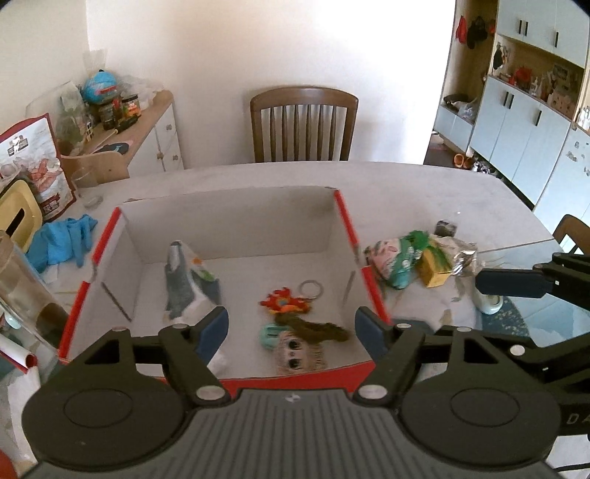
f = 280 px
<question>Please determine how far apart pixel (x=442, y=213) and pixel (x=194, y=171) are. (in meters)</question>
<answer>0.507</answer>
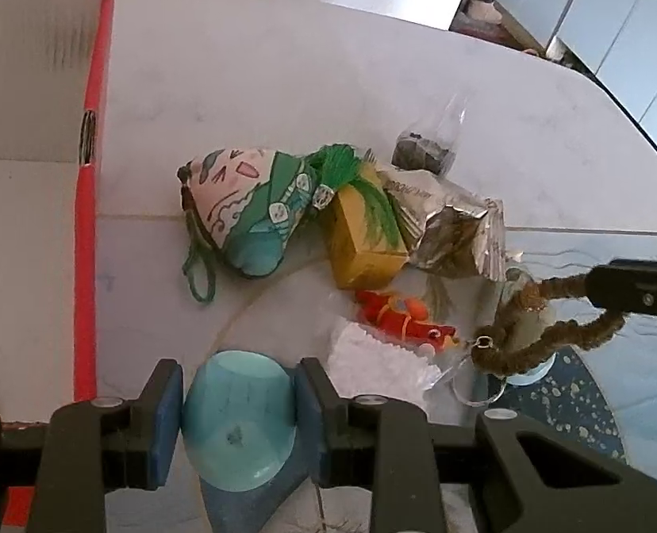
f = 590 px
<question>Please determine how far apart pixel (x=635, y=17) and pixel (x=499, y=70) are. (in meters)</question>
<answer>1.996</answer>
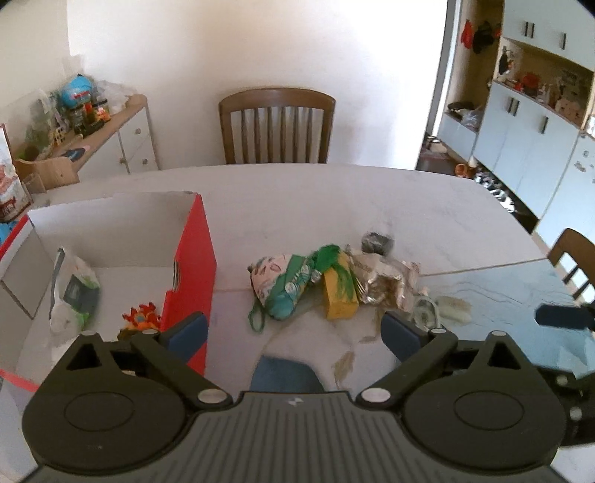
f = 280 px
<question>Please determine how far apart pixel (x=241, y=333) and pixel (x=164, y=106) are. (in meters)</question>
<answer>1.054</answer>
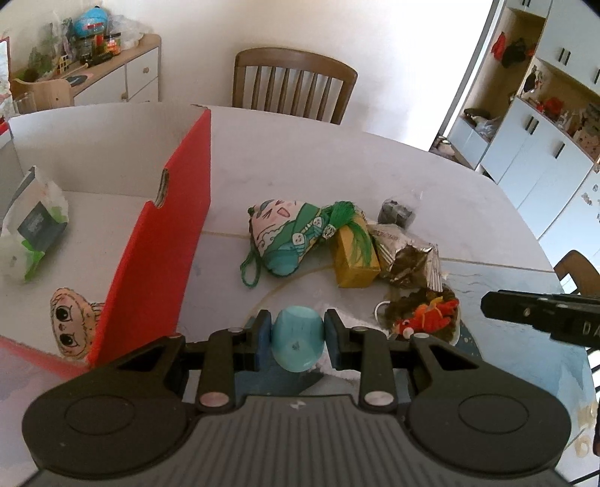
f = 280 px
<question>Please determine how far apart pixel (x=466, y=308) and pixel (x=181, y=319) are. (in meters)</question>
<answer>0.279</answer>
